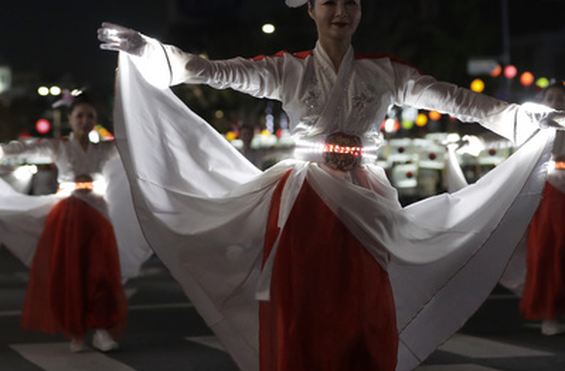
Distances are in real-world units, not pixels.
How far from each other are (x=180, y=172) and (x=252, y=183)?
396 mm

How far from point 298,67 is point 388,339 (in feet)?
4.44

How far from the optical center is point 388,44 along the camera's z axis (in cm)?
5916

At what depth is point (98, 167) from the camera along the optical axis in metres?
12.4

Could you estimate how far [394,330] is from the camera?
677cm

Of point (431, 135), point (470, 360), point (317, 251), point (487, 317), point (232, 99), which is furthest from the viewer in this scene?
point (232, 99)

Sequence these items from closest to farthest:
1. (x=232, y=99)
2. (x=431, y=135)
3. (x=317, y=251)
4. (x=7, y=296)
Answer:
(x=317, y=251) → (x=7, y=296) → (x=431, y=135) → (x=232, y=99)

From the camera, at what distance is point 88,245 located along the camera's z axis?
12.3m

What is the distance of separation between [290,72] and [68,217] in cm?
565

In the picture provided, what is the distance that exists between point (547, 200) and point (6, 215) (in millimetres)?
5298

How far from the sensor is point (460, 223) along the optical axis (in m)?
7.56

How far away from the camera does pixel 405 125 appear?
56.0 metres

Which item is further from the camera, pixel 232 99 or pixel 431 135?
pixel 232 99

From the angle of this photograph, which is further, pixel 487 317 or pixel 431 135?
pixel 431 135

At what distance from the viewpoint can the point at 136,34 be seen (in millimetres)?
6731

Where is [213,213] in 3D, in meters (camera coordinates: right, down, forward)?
(-0.33, 0.13, 7.18)

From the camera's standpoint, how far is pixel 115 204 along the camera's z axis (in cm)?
1345

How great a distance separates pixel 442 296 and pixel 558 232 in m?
5.25

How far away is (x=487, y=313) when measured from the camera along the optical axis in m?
14.7

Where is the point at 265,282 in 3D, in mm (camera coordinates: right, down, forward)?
(-77, 439, 6781)

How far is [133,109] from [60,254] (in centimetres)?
533

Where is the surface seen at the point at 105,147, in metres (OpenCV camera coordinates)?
(-1.46, -0.31, 12.40)
